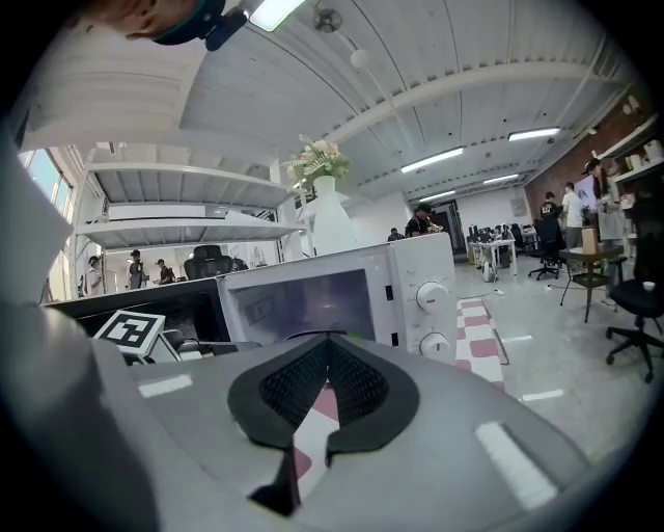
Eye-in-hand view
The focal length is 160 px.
[request] In terms of distance to the camera, which is greater: pixel (299,225) or the microwave located at (342,291)?
[reply] Pixel (299,225)
[request] Compared to pixel (363,122), how much farther from the lens is pixel (371,132)?
[reply] 0.40m
[request] Less than 3.7m from the camera: is that where pixel (254,234) is? Yes or no?
[reply] Yes
[request] pixel (376,335) further than 0.5m from cam
Yes or no?
[reply] No
[request] pixel (380,303) further than 0.4m from cam
Yes or no?
[reply] No
[request] what is distance of pixel (289,127) to the camera
[reply] 1.79m
